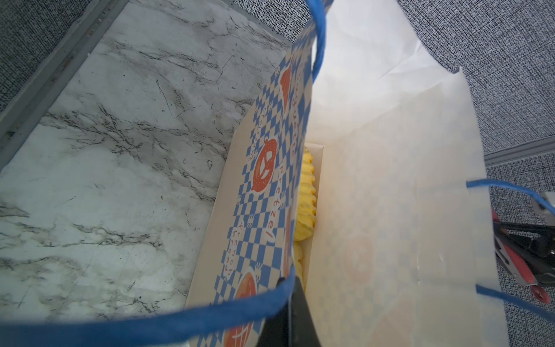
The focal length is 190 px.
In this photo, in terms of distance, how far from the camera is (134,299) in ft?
0.80

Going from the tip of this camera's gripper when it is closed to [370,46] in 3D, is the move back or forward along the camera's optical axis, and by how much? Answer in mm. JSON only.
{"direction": "forward", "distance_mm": 52}

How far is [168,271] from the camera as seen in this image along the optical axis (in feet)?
0.87

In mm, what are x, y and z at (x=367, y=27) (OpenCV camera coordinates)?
(58, -96, 133)

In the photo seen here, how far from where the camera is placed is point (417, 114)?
0.609 feet

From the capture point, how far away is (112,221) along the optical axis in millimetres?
252

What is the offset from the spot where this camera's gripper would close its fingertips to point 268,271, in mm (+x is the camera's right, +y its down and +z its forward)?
(-6, -8, 1)

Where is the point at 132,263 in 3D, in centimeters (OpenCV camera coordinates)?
(-19.6, 10.5, 25.1)

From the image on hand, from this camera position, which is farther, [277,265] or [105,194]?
[105,194]

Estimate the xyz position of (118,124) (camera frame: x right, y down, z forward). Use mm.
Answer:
(-237, -71, 279)

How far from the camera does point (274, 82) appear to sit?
0.490 feet

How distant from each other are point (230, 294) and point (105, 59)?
1.211ft

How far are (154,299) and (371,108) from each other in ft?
1.15

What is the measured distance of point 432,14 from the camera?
421 mm

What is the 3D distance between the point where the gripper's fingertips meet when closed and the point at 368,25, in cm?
16.3

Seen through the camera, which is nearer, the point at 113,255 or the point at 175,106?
the point at 113,255

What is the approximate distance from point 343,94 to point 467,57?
0.52m

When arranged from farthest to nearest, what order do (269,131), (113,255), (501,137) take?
(501,137)
(113,255)
(269,131)

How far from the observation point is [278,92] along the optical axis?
136 mm

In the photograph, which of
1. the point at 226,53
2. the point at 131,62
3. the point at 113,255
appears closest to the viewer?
the point at 113,255

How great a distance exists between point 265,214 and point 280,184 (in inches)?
0.86

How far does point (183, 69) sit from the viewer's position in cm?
34.1

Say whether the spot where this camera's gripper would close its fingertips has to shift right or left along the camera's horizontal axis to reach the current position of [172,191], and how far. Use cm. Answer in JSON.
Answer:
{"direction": "left", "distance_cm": 16.6}

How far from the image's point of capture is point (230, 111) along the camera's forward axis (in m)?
0.36

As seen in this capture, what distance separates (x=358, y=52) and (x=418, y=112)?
8.5 centimetres

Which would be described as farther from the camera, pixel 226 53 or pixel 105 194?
pixel 226 53

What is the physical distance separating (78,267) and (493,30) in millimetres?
836
